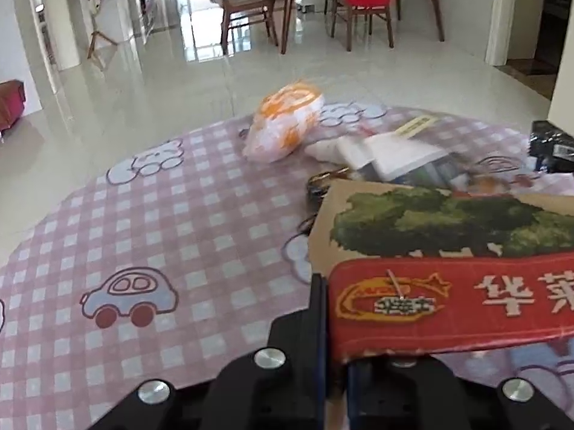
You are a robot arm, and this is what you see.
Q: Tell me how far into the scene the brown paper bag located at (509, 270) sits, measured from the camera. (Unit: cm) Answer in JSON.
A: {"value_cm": 10.6}
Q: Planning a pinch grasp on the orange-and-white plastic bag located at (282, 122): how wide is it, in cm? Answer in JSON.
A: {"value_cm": 4.6}
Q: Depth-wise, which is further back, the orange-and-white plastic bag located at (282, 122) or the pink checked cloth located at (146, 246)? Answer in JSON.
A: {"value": "orange-and-white plastic bag"}
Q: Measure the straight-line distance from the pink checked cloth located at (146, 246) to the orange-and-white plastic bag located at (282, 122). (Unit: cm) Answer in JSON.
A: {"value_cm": 13.5}
